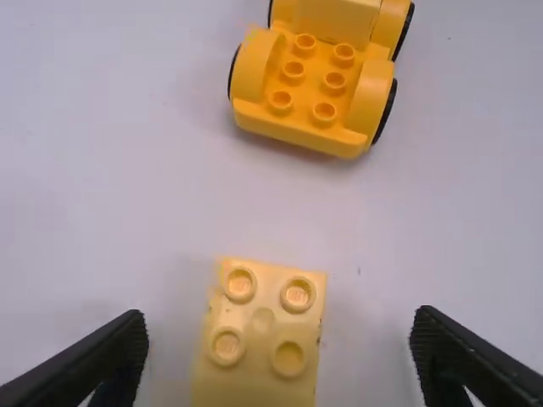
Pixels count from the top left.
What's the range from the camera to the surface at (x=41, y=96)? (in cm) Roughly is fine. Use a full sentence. In camera coordinates, the surface at (x=41, y=96) has a depth of 15 cm.
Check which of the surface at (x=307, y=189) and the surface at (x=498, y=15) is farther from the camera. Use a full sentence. Of the surface at (x=307, y=189) and the surface at (x=498, y=15), the one sitting further away is the surface at (x=498, y=15).
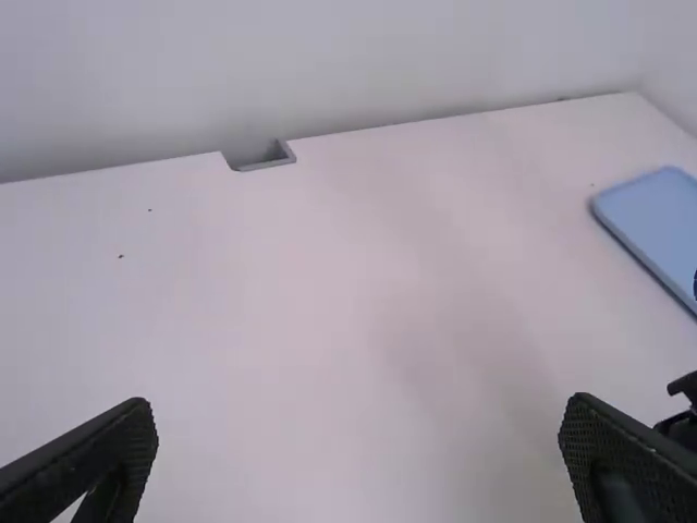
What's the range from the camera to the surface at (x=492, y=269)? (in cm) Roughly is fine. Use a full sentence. In camera coordinates, the surface at (x=492, y=269) has a depth of 41 cm.
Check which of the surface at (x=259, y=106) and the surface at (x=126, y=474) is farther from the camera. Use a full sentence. Of the surface at (x=259, y=106) and the surface at (x=126, y=474), the one sitting further away is the surface at (x=259, y=106).
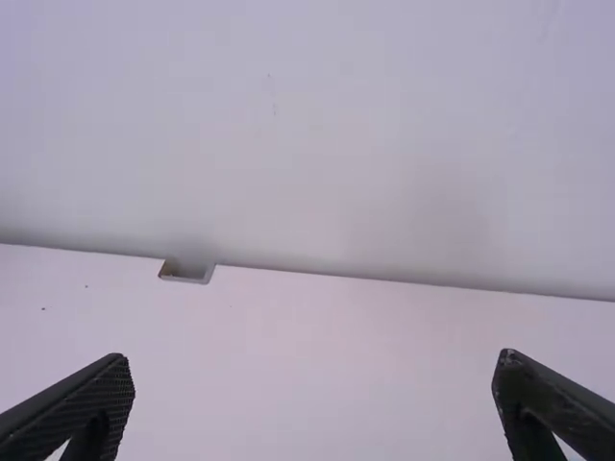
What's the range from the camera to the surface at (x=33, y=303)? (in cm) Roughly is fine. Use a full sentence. In camera coordinates, the surface at (x=33, y=303) has a depth of 43 cm.
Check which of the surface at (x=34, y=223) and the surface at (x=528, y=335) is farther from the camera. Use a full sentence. Of the surface at (x=34, y=223) and the surface at (x=528, y=335), the one sitting further away is the surface at (x=34, y=223).
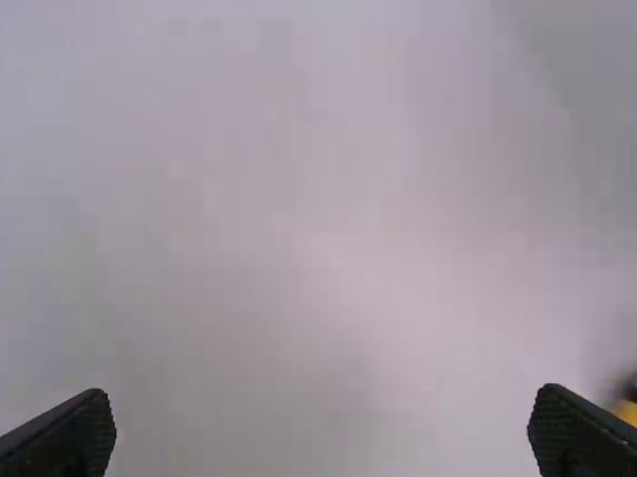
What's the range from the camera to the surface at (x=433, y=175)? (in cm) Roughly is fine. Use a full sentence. In camera coordinates, the surface at (x=433, y=175) has a depth of 19 cm.
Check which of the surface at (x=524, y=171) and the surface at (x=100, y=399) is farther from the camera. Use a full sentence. Of the surface at (x=524, y=171) and the surface at (x=100, y=399), the one sitting further away is the surface at (x=524, y=171).
